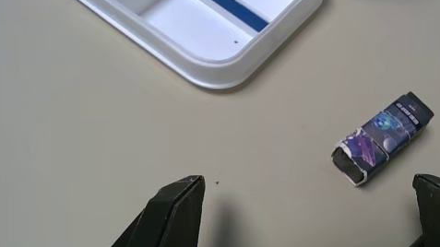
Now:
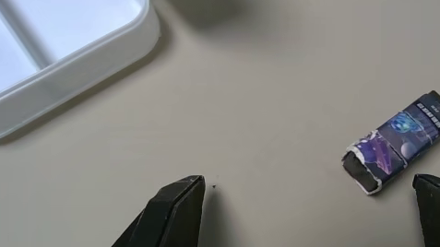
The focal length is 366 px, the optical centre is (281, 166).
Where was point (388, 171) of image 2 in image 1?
[373, 164]
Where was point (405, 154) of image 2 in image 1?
[387, 148]
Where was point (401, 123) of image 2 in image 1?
[383, 121]
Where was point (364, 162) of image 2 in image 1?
[351, 156]
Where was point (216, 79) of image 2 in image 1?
[213, 86]
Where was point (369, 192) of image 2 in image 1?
[356, 183]
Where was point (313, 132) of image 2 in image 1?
[304, 131]
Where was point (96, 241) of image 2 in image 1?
[110, 237]
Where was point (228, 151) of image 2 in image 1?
[227, 151]
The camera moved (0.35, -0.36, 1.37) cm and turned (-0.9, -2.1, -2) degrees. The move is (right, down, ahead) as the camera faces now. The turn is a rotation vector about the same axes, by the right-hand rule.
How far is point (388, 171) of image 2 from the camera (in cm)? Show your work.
Match in image 1: (373, 164)
Lens distortion: small
Without the rotation = (373, 164) rotated by (0.9, 2.1, 2) degrees = (388, 162)
Parallax in y = 162 − 171 = -9 px, too small to triangulate
Depth ≈ 12.3 cm
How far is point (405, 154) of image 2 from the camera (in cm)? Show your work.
Match in image 1: (387, 148)
Lens distortion: small
Without the rotation = (387, 148) rotated by (0.9, 2.1, 2) degrees = (402, 146)
Parallax in y = 146 − 154 = -8 px, too small to triangulate
Depth ≈ 12.5 cm
